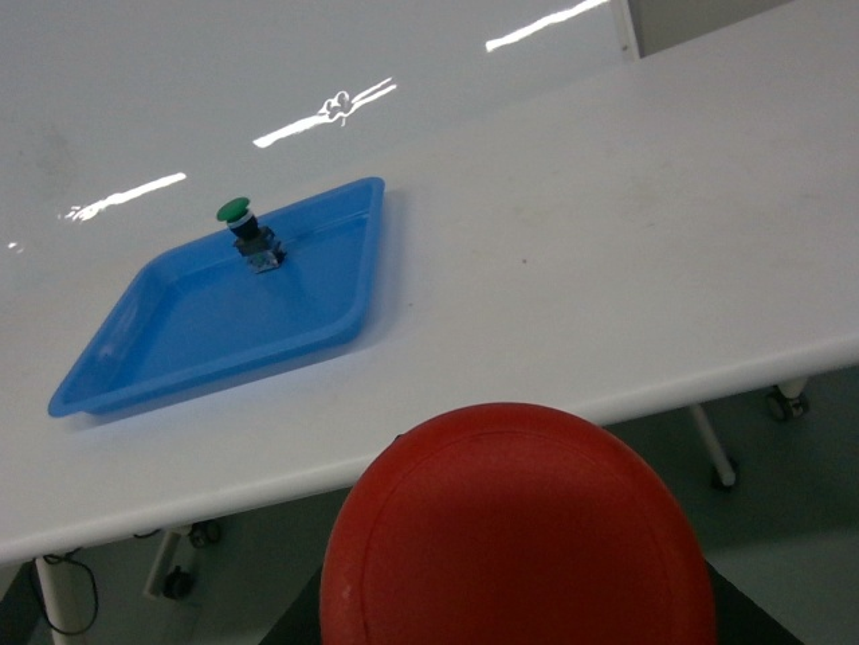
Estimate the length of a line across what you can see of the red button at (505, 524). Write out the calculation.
Physical size ≈ 4.5 cm
Edge pixels: (334, 524), (689, 524)
Apparent size = 689 - 334 = 355 px
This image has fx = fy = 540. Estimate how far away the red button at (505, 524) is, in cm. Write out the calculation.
Distance from the camera = focal length × physical size / apparent size = 540 × 4.5 / 355 = 6.8 cm
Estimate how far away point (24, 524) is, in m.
0.438
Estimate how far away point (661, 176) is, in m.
0.467
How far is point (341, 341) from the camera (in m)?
0.444
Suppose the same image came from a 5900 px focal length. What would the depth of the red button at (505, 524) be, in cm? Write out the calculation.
Distance from the camera = focal length × physical size / apparent size = 5900 × 4.5 / 355 = 74.8 cm
